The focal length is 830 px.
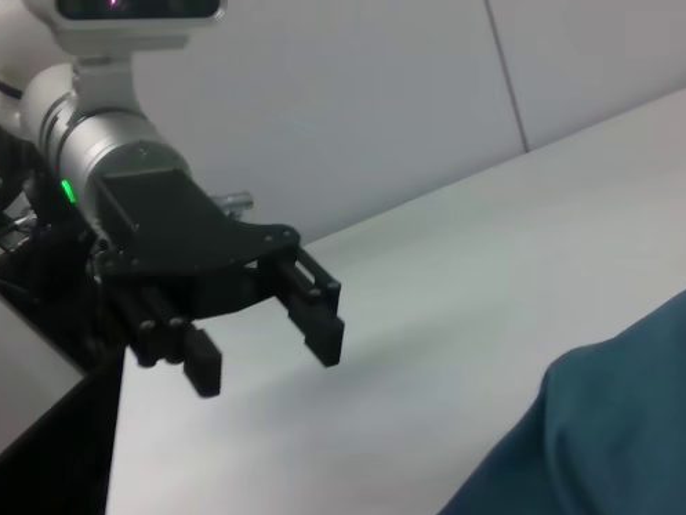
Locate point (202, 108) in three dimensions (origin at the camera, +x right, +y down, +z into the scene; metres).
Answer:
(-0.127, -0.135, 0.753)

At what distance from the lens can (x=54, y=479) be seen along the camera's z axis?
0.69 meters

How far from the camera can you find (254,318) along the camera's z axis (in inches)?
26.70

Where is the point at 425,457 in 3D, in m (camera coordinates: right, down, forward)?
(0.041, 0.101, 0.422)

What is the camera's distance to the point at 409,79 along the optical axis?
78.2cm

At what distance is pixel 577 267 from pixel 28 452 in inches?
17.74

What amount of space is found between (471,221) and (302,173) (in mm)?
178

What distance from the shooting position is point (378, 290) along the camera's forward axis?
0.64m

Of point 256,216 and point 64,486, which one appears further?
point 256,216

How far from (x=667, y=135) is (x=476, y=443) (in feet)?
1.34

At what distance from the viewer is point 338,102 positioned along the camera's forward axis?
77.6 cm

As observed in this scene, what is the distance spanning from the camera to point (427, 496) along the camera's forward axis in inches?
15.49

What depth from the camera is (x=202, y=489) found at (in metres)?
0.47

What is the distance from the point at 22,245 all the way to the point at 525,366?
4.726 feet

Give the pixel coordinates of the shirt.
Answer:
(632, 449)

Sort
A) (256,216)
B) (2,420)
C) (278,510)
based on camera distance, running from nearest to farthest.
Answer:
(278,510) → (256,216) → (2,420)

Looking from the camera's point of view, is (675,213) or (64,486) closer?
(675,213)

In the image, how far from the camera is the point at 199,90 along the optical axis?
748 millimetres
